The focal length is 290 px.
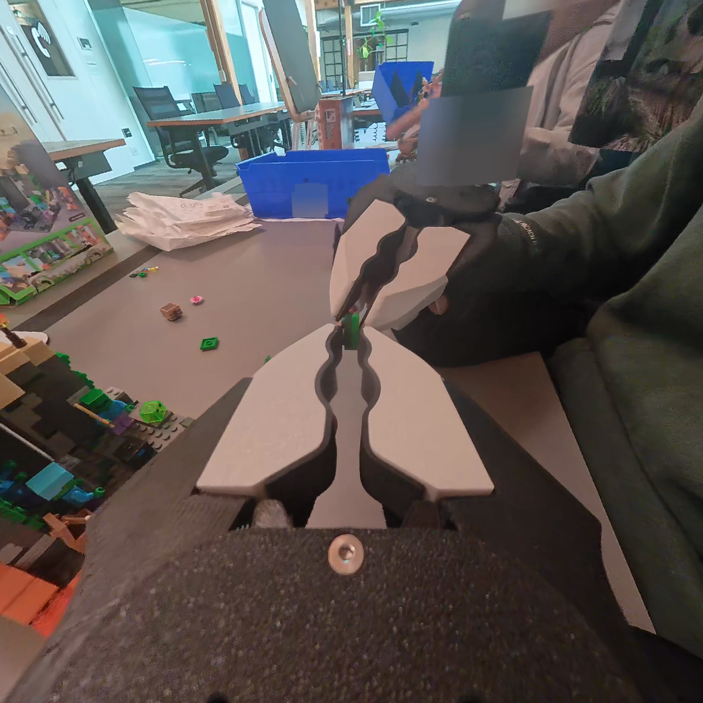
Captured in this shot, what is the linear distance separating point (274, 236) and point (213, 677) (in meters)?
0.59

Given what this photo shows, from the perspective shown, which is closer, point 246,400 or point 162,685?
point 162,685

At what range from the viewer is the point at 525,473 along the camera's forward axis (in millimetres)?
67

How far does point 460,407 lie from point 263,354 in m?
0.25

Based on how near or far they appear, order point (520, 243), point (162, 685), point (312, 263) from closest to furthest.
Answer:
point (162, 685) → point (520, 243) → point (312, 263)

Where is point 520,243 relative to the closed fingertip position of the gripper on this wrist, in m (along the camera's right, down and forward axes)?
(0.168, -0.098, 0.148)

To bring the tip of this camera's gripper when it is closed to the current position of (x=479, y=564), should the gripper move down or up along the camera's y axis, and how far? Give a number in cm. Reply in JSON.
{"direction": "down", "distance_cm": 4.4}

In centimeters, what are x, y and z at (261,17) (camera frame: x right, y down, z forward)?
(-22.3, -82.9, 73.2)

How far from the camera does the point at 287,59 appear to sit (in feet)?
2.74

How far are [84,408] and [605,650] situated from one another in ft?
0.86

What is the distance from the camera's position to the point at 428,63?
4.927ft

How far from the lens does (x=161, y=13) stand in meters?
4.46

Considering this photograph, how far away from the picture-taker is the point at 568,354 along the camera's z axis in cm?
24.8

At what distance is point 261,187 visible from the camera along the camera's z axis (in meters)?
0.60

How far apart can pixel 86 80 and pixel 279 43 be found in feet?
18.56

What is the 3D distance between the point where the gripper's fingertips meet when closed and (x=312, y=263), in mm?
341

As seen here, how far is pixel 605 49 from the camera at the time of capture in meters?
0.42

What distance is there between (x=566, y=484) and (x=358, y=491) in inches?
5.34

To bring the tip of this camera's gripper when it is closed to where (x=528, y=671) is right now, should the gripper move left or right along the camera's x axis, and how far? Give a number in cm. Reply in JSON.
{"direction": "right", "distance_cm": 2.4}

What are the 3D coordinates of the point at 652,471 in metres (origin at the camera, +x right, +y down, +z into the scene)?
(0.167, 0.067, 0.163)

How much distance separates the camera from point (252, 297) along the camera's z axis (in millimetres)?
390

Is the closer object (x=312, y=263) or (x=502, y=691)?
(x=502, y=691)

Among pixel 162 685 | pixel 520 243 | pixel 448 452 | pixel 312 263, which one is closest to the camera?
pixel 162 685

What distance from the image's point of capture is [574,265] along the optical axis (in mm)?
310

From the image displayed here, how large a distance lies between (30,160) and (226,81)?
5398 mm

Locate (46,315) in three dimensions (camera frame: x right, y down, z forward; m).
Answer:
(-0.400, -0.047, 0.386)
